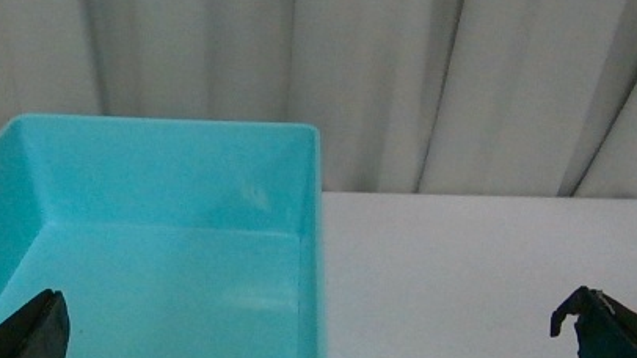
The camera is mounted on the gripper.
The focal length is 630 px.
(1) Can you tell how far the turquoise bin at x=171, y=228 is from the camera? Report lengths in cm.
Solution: 53.0 centimeters
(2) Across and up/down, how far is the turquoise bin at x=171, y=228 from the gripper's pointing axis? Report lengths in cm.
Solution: 7.8 centimeters left, 24.3 centimeters down
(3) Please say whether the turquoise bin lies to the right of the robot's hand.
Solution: Nope
